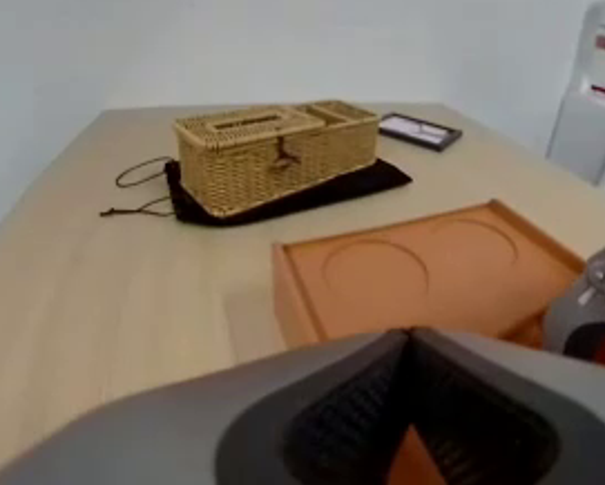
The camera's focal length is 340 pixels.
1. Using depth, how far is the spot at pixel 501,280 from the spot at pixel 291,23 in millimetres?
Roughly 800 millimeters.
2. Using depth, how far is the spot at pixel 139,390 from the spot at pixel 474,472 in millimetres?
Roughly 253 millimeters.
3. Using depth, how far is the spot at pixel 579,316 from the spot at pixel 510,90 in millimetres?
Roughly 1173 millimeters.
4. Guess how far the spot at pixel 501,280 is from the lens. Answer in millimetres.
That's 241 millimeters.
